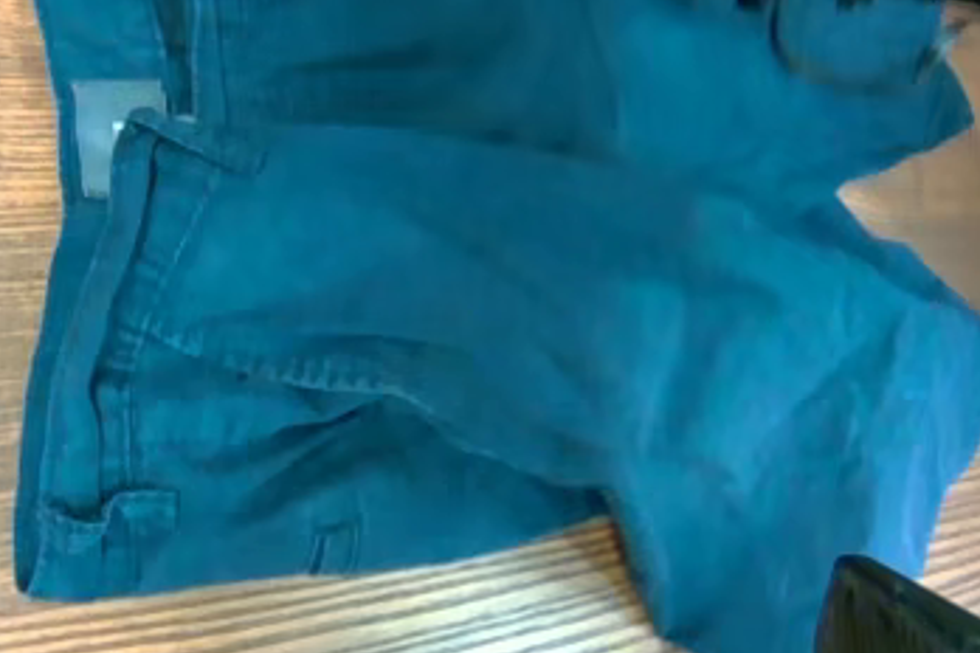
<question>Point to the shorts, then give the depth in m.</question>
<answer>(466, 274), 0.31 m</answer>
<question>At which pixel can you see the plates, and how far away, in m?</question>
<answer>not found</answer>
